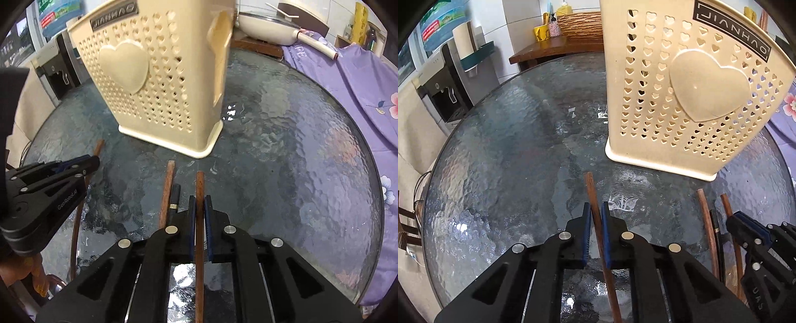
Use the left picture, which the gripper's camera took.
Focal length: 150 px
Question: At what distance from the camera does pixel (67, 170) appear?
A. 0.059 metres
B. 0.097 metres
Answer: B. 0.097 metres

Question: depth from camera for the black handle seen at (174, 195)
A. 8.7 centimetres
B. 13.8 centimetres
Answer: B. 13.8 centimetres

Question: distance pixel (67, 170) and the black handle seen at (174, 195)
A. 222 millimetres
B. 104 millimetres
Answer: B. 104 millimetres

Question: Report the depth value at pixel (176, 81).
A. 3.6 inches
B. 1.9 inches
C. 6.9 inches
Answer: A. 3.6 inches

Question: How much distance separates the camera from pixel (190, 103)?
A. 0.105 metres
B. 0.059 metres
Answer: A. 0.105 metres

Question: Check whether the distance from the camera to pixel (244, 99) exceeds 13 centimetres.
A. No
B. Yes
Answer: B. Yes

